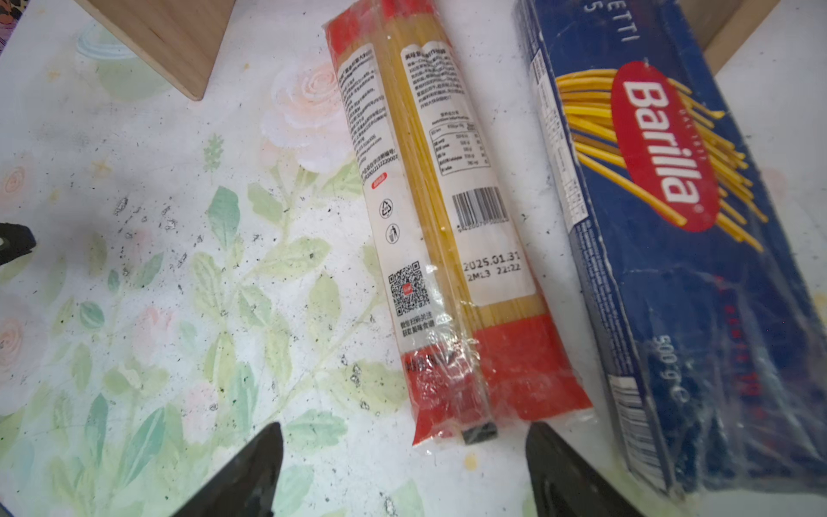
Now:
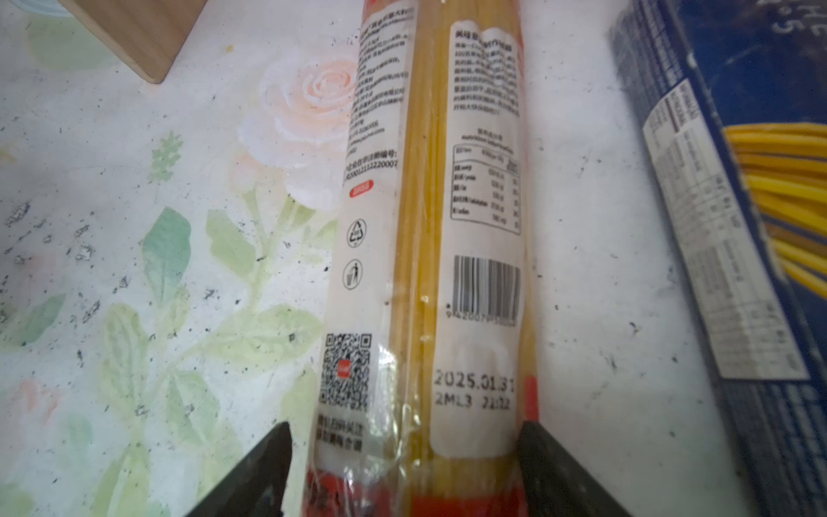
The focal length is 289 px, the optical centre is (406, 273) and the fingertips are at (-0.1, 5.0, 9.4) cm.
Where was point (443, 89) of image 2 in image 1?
[410, 98]
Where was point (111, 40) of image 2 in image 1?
[169, 74]
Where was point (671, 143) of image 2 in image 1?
[537, 92]
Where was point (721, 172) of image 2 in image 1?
[555, 107]
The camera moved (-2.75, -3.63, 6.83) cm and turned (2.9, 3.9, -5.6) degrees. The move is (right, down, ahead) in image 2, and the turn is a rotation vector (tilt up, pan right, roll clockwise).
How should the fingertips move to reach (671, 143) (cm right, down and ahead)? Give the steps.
In image 1: (537, 92)
Lens distortion: small
Without the rotation = (537, 92) rotated by (-2.9, -3.9, 5.6) degrees = (526, 128)
Parallax in x = 526 - 671 = -145 px
Pixels from centre = 526 - 406 = 120 px
Depth = (focal length * move right - pixels from centre * move ahead) / parallax = (289 * (-2.75) - 120 * 6.83) / (-145) = (-794.75 - 819.6) / (-145) = -1614.35 / (-145) = 11.1 cm
Right of the camera ≈ 10.2 cm
Down from the camera ≈ -4.8 cm
Offset = (right, down, depth) - fingertips = (10.2, -4.8, 11.1) - (-0.1, 5.0, 9.4) = (10.3, -9.8, 1.7) cm
Between the fingers? no
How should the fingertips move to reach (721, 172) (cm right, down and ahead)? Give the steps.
In image 1: (555, 107)
Lens distortion: small
Without the rotation = (555, 107) rotated by (-2.9, -3.9, 5.6) degrees = (541, 144)
Parallax in x = 541 - 721 = -180 px
Pixels from centre = 541 - 406 = 135 px
Depth = (focal length * move right - pixels from centre * move ahead) / parallax = (289 * (-2.75) - 135 * 6.83) / (-180) = (-794.75 - 922.05) / (-180) = -1716.8 / (-180) = 9.5 cm
Right of the camera ≈ 10.4 cm
Down from the camera ≈ -3.1 cm
Offset = (right, down, depth) - fingertips = (10.4, -3.1, 9.5) - (-0.1, 5.0, 9.4) = (10.5, -8.1, 0.1) cm
Between the fingers? no
